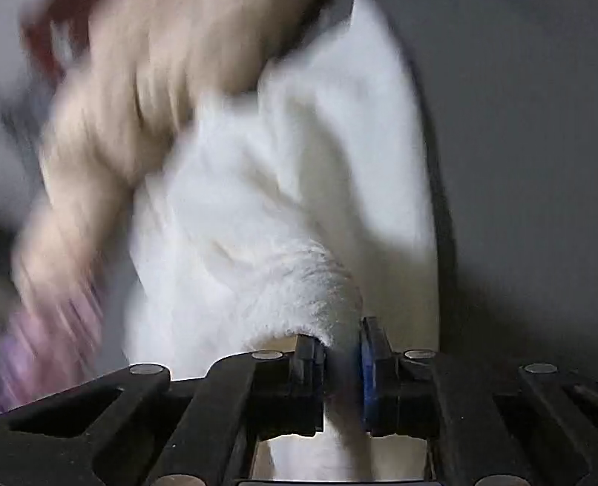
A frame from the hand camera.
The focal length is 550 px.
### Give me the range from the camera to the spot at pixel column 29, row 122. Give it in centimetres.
220.5 centimetres

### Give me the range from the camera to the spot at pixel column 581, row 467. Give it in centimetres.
6.2 centimetres

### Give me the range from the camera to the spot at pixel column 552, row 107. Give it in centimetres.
28.0 centimetres

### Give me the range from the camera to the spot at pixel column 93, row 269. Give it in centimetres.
86.7 centimetres

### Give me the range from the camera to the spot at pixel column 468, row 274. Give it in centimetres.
26.5 centimetres

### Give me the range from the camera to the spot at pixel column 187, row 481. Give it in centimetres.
6.5 centimetres

